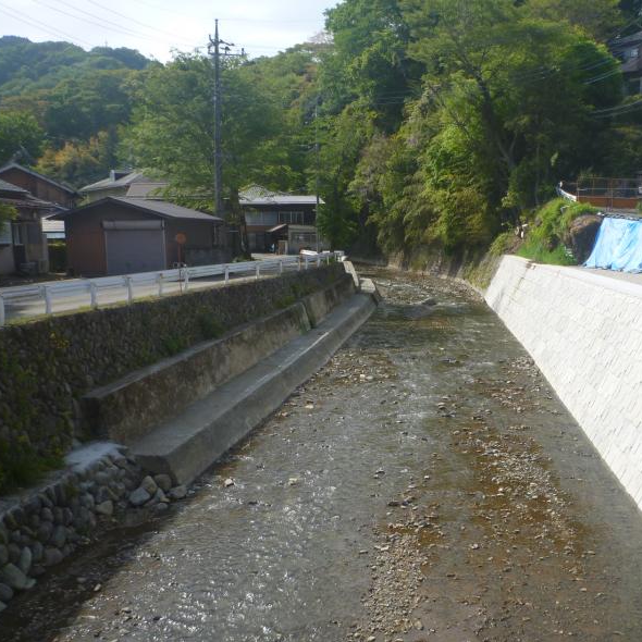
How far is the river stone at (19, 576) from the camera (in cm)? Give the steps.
Endpoints: (3, 567), (29, 588)
Real size ≈ 35.6 cm
Size in pixels = √((29 - 3)² + (588 - 567)²) = 33 px
Focal length ≈ 670 px
Depth = focal length × real size / size in pixels = 670 × 35.6 / 33 = 722.8 cm
